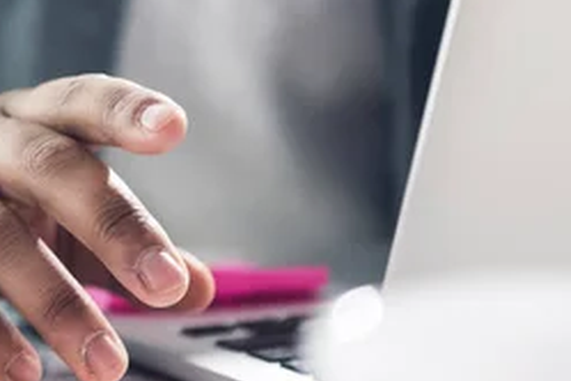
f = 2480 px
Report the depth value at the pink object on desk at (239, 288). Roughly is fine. 104 centimeters
